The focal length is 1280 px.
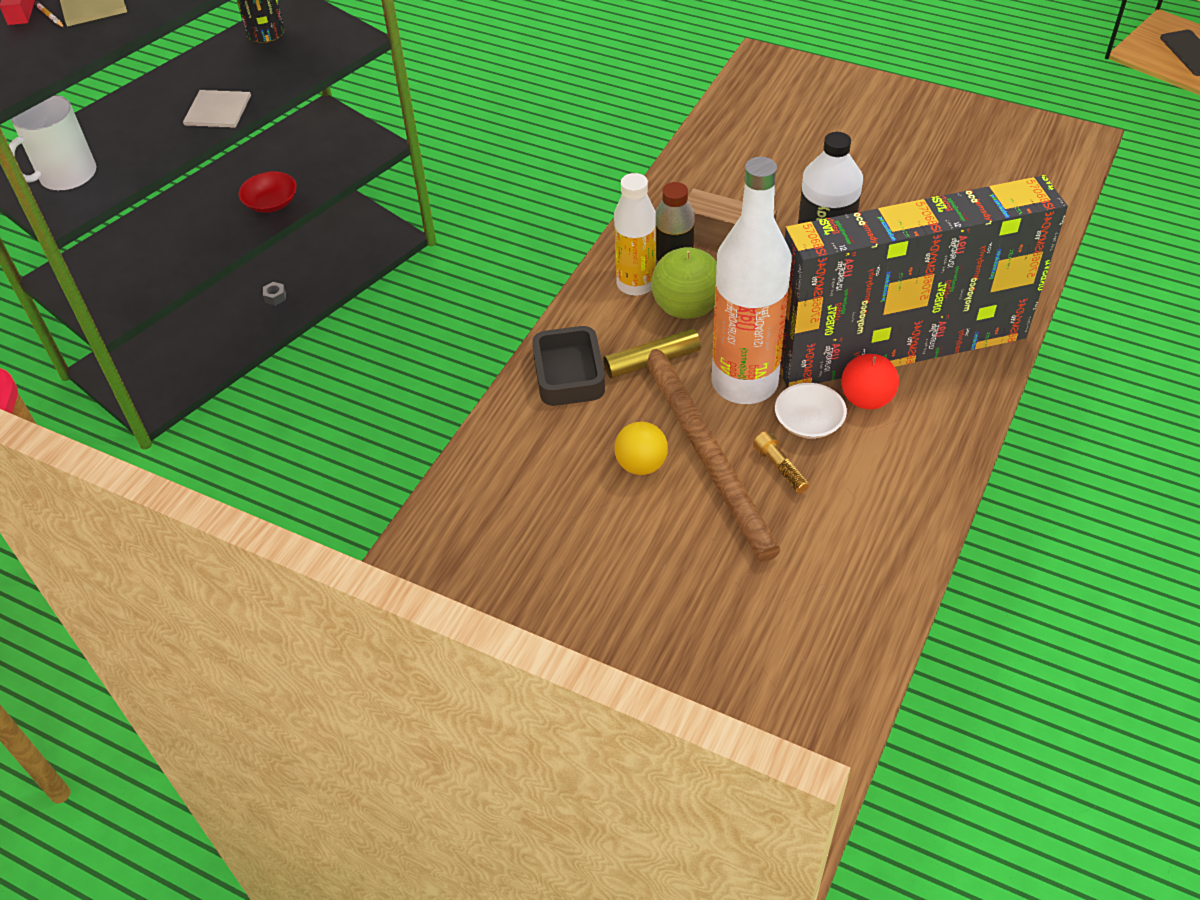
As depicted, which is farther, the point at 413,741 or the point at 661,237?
the point at 661,237

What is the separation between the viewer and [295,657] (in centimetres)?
76.3

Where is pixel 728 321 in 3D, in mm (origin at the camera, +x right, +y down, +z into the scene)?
(135, -135, 1350)

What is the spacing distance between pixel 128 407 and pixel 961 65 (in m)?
1.910

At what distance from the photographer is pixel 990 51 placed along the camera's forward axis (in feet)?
9.457

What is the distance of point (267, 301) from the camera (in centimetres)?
242.0

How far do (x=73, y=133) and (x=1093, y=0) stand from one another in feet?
7.522

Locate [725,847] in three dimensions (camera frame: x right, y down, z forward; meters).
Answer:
(0.066, 0.208, 0.671)

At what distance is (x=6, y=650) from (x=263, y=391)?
2.007ft

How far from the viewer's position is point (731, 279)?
1.303 meters

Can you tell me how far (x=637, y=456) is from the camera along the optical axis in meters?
1.338

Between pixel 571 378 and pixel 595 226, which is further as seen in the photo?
pixel 595 226

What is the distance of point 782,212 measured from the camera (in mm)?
1639

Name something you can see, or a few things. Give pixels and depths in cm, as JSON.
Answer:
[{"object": "ball", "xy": [641, 448], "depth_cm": 133.7}, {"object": "bolt", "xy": [780, 461], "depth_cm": 135.9}]

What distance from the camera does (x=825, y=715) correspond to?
1191 mm

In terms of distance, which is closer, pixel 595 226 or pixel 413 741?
pixel 413 741

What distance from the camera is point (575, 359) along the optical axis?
1.485m

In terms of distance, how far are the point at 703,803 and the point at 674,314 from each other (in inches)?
36.15
